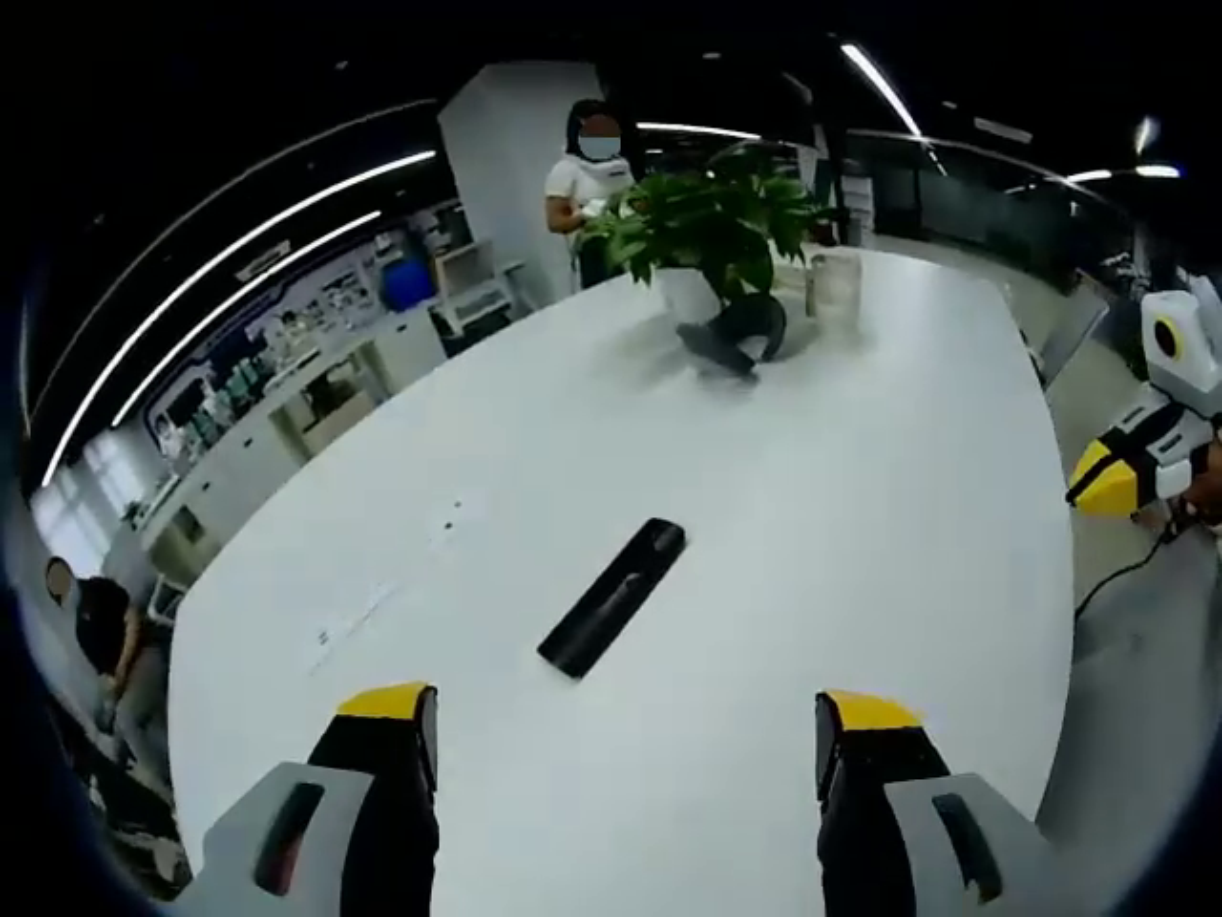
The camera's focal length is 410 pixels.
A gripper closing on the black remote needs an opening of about 38 mm.
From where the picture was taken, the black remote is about 295 mm away.
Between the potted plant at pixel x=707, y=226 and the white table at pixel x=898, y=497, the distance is 420 mm.
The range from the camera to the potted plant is 461 mm.
